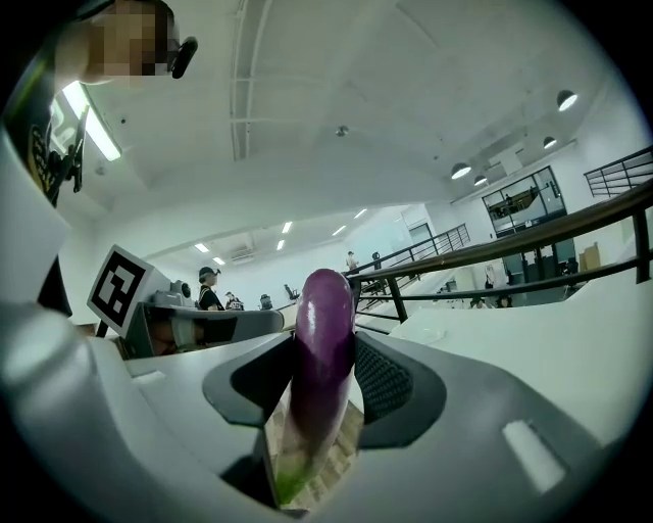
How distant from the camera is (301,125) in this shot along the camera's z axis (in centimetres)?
210.7

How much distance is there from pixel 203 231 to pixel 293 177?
1.744 metres

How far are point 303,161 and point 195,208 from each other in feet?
6.774

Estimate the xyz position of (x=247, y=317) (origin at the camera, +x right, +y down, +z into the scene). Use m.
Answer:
(-0.070, 0.051, 0.122)

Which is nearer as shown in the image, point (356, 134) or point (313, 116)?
point (313, 116)

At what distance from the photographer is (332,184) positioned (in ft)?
9.334

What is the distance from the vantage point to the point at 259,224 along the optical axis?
7.370 feet

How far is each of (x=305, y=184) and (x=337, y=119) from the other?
129.6 centimetres

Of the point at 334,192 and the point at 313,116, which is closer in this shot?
the point at 313,116

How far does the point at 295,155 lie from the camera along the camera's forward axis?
259.2cm

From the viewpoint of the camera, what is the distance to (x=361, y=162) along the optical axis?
314.8cm

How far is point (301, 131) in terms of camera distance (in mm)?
2230

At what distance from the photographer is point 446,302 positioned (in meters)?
4.131

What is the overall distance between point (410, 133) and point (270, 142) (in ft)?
9.805

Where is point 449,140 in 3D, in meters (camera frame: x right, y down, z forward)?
(3.223, -3.134, 2.798)

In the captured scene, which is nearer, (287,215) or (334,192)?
(287,215)

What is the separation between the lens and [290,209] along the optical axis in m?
2.476

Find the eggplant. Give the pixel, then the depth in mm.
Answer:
(324, 348), 90 mm
